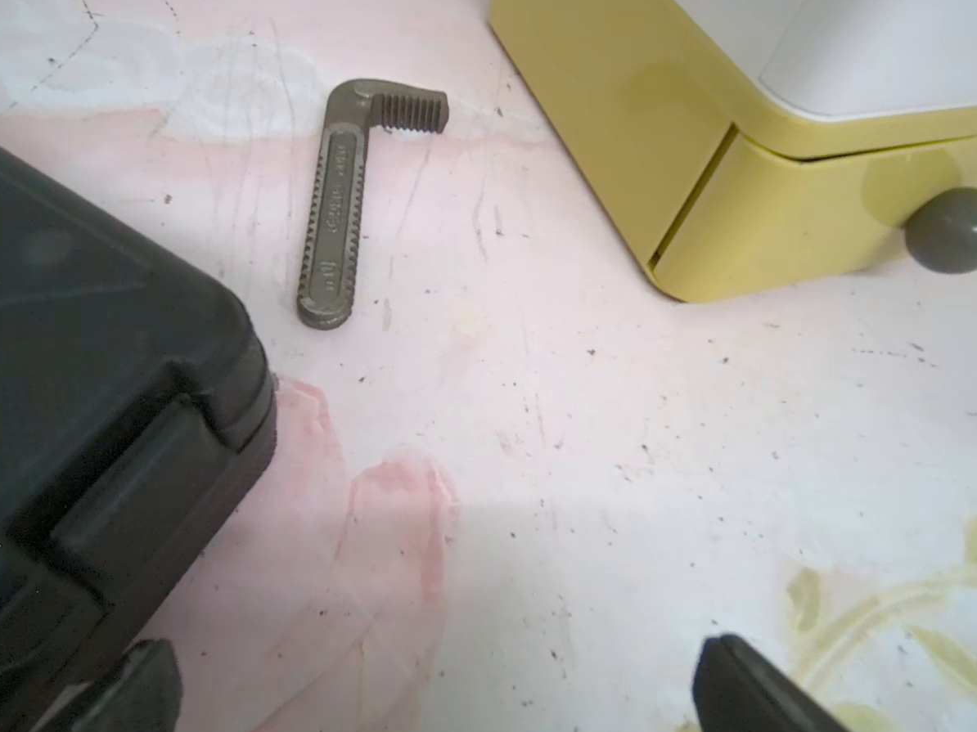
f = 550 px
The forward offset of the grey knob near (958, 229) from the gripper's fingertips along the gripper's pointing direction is 12 cm.
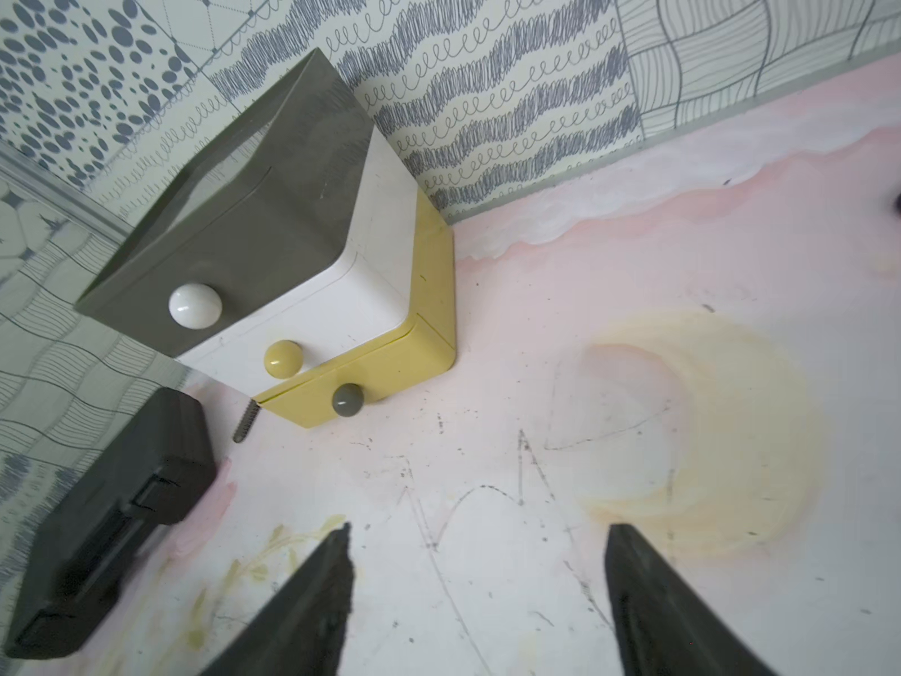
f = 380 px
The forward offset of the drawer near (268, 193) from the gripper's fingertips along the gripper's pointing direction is 16 cm.
